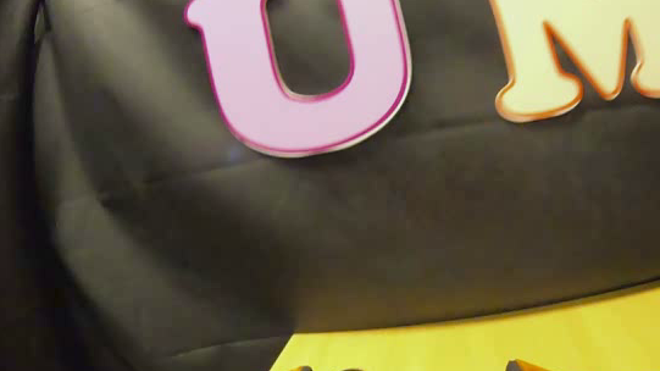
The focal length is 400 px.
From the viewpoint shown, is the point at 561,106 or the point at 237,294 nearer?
the point at 561,106

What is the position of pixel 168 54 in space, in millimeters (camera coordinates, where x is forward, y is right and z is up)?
(511, -243, 216)

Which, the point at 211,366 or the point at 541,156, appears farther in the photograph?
the point at 211,366

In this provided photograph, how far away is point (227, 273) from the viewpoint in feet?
1.914

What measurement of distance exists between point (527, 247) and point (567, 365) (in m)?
0.203

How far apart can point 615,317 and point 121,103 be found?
0.859m

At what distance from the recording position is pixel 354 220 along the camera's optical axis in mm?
495

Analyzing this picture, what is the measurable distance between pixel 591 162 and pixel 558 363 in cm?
31.4

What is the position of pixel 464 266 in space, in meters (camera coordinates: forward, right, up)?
(0.483, 0.176, -0.122)

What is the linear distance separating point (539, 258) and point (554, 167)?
5.69 inches

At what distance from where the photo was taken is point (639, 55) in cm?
34.6

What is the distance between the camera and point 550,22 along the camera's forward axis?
0.374m

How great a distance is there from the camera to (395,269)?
1.659ft

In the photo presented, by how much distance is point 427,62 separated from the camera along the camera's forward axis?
423 millimetres

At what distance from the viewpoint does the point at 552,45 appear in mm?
380

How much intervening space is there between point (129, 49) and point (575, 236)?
723 millimetres

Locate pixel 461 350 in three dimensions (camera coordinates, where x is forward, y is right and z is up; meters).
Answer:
(0.499, 0.185, -0.275)

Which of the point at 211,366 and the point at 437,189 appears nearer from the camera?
the point at 437,189

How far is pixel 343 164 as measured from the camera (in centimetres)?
47.6

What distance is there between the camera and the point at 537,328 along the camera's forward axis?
0.488 meters

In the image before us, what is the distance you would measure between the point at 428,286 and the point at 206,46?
1.589 feet
